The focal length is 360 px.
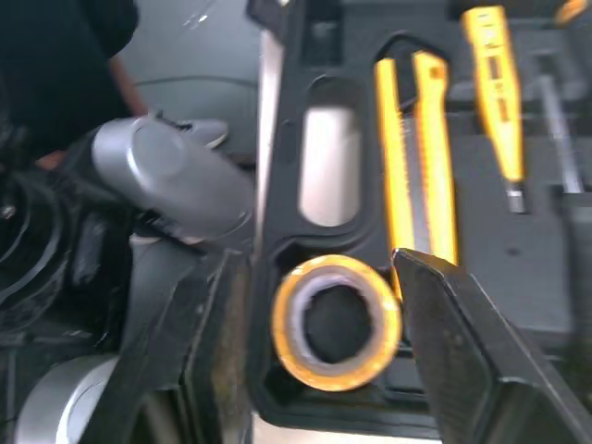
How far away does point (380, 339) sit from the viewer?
0.130m

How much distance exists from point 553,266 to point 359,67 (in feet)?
0.419

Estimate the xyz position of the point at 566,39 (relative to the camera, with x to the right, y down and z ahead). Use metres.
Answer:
(0.140, -0.095, 0.185)

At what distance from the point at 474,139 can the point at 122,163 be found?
290 millimetres

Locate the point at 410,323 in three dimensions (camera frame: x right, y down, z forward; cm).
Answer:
(3.2, 2.7, 10.0)

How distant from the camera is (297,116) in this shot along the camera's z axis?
170 millimetres

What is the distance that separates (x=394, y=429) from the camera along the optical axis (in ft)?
0.387

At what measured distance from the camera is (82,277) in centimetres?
26.4

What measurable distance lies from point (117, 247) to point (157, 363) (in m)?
0.272

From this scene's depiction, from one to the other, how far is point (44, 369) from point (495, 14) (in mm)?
371

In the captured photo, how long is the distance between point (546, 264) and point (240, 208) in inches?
13.01

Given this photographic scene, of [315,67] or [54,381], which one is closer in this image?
[315,67]

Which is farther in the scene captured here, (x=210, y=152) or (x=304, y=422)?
(x=210, y=152)

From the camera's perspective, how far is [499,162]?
16.0cm

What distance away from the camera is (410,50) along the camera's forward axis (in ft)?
0.645

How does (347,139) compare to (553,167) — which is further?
(347,139)

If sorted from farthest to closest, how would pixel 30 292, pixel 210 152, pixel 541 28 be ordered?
1. pixel 210 152
2. pixel 30 292
3. pixel 541 28

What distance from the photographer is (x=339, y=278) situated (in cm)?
14.5

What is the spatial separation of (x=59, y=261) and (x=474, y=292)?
266mm

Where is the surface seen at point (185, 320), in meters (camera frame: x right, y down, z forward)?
(-0.019, 0.017, 0.064)

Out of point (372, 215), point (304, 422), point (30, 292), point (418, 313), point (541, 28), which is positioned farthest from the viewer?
point (30, 292)

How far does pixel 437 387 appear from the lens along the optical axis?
0.074 meters

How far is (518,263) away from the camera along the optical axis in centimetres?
14.3
